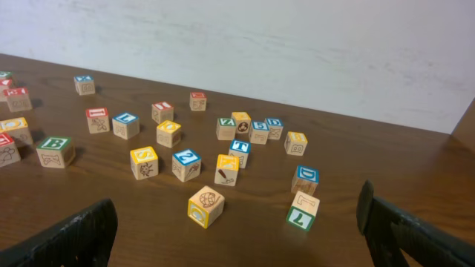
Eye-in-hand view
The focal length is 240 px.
How far do the fingertips need to slide left or right to match up with the yellow block seen at <144, 155>? In centimetres, please. Number only. Use signs: + is right.
-12.3
How far forward of the tool tip is the yellow block seen at <144, 155>, along the tool axis? In centimetres, please. Number only.
20.7
